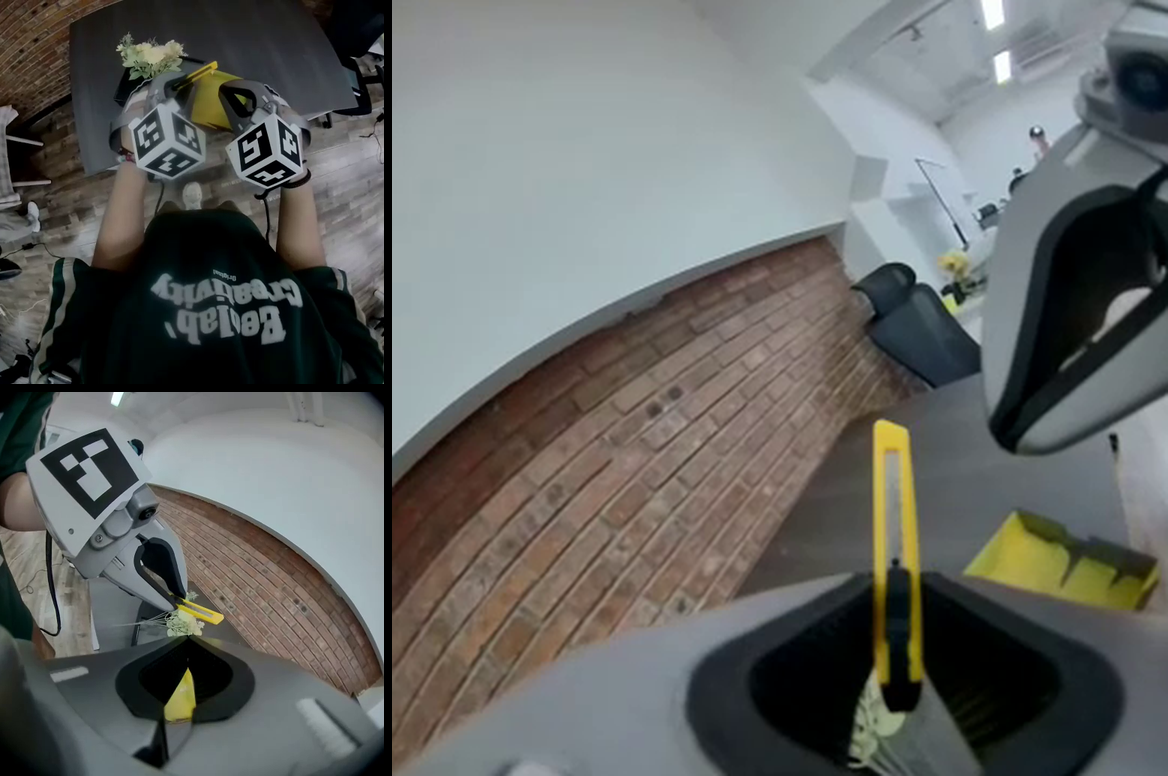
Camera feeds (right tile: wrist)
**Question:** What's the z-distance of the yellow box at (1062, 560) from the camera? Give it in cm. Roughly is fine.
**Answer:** Maybe 26 cm.

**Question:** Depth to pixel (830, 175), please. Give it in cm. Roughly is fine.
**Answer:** About 132 cm.

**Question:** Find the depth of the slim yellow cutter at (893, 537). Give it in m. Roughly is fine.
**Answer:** It's about 0.12 m away.

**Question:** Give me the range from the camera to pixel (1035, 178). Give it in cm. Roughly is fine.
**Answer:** Pixel (1035, 178) sits about 8 cm away.

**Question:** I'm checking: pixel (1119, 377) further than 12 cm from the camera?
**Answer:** nope

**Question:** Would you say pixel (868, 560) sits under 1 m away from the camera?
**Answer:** yep

